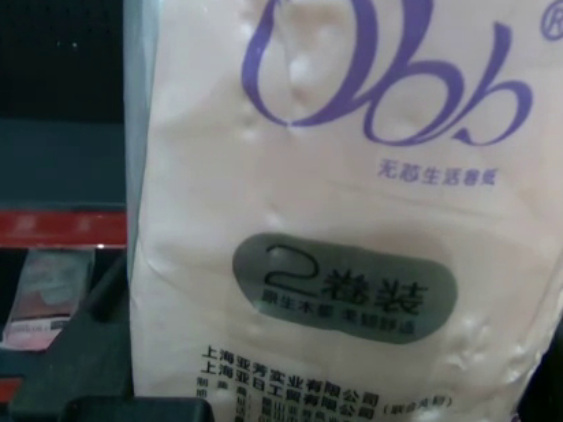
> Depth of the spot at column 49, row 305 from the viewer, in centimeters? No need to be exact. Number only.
79
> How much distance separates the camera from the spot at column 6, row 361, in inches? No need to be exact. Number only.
30
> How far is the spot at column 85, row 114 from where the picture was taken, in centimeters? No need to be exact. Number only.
54
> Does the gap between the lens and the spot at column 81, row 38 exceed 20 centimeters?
Yes.
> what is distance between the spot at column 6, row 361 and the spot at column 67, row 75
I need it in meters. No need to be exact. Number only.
0.51
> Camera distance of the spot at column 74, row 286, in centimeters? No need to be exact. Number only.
82
